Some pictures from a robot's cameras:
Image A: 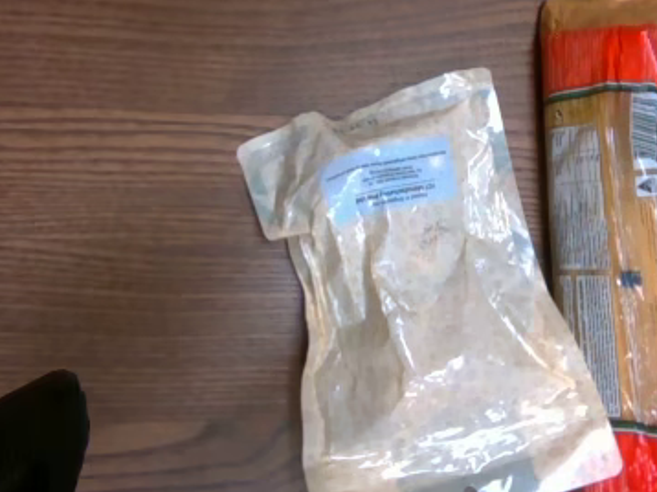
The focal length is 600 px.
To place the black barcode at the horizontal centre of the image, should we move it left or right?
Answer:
Left
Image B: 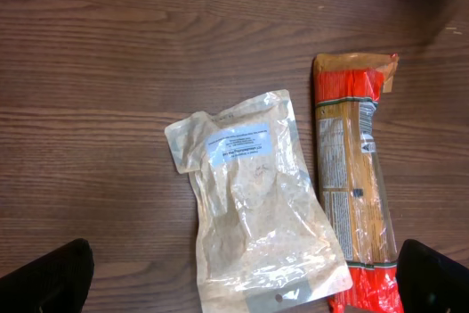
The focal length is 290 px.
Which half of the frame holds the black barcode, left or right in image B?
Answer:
Right
